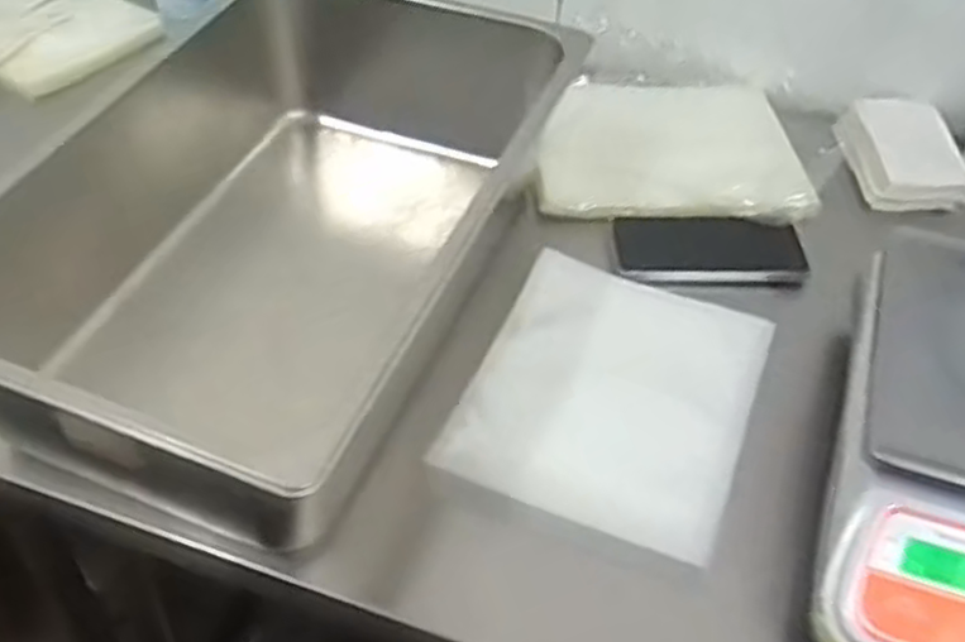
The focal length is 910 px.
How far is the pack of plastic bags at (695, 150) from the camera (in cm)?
90.5
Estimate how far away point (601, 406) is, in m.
0.69
